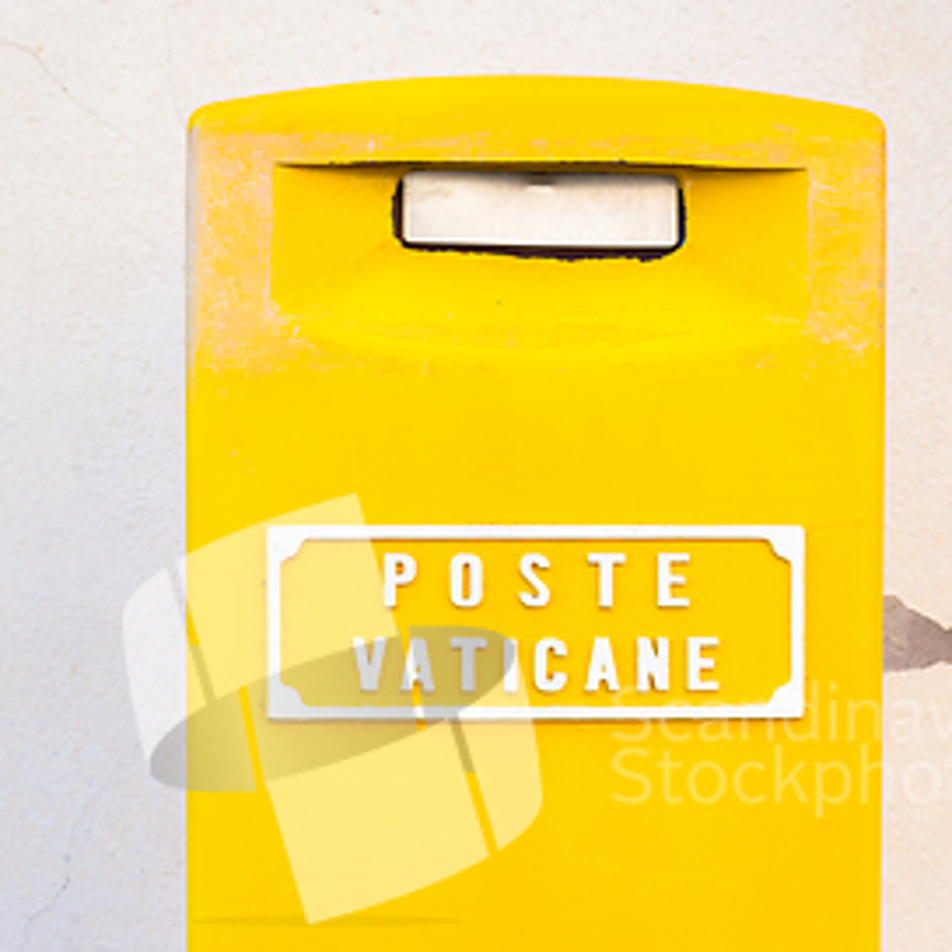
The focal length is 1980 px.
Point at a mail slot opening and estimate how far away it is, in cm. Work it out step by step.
Position in the image: (540, 211)
Opposite edges: (397, 208), (680, 215)
Size in pixels = √((680 - 397)² + (215 - 208)²) = 283 px
Physical size ≈ 12.1 cm
Distance = focal length · physical size / size in pixels = 1980 · 12.1 / 283 = 84.7 cm
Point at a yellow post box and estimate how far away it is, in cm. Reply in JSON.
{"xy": [533, 698], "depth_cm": 84.5}
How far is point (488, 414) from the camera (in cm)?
83.6
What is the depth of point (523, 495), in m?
0.839
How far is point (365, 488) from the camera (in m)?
0.838
